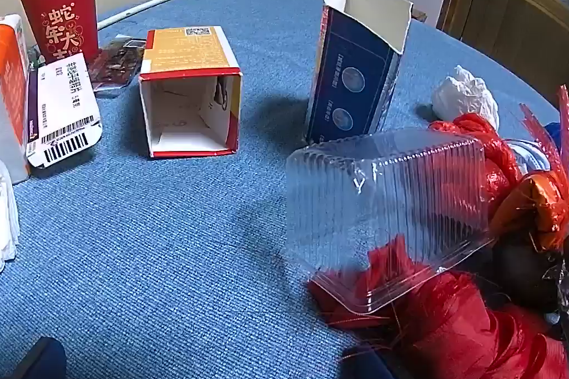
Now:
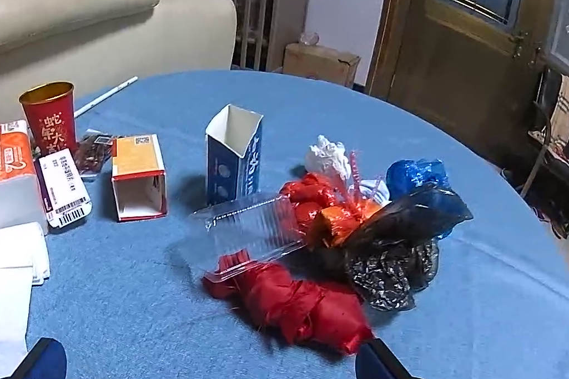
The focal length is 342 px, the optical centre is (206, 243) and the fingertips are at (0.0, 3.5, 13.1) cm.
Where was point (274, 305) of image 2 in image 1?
[464, 372]
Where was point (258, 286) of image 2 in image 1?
[443, 329]
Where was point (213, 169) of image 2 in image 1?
[331, 76]
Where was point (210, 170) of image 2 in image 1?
[323, 79]
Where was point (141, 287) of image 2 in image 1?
[182, 294]
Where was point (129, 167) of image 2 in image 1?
[172, 62]
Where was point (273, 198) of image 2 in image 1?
[452, 142]
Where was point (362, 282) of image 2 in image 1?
out of view
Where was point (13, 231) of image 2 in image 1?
out of view
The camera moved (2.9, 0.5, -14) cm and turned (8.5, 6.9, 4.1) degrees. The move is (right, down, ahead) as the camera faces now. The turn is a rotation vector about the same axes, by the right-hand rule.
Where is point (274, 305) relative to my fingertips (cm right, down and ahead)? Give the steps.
In image 1: (464, 372)
Lens distortion: too large to triangulate
Depth ≈ 22.2 cm
Right of the camera = (x - centre x) · depth / focal length = (274 - 206) · 22.2 / 342 = 4.4 cm
Down from the camera = (y - centre y) · depth / focal length = (305 - 243) · 22.2 / 342 = 4.0 cm
From the fingertips = (right, down, depth) - fingertips = (4.4, 4.0, 22.2) - (0.0, 3.5, 13.1) = (4.4, 0.5, 9.1) cm
If I closed now, would that point be between the fingertips? no
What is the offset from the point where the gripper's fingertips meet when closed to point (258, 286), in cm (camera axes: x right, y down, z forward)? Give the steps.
In image 1: (443, 329)
Lens distortion: too large to triangulate
Depth ≈ 22.8 cm
Right of the camera = (x - centre x) · depth / focal length = (258 - 206) · 22.8 / 342 = 3.5 cm
Down from the camera = (y - centre y) · depth / focal length = (286 - 243) · 22.8 / 342 = 2.9 cm
From the fingertips = (right, down, depth) - fingertips = (3.5, 2.9, 22.8) - (0.0, 3.5, 13.1) = (3.5, -0.6, 9.7) cm
If I closed now, would that point be between the fingertips? no
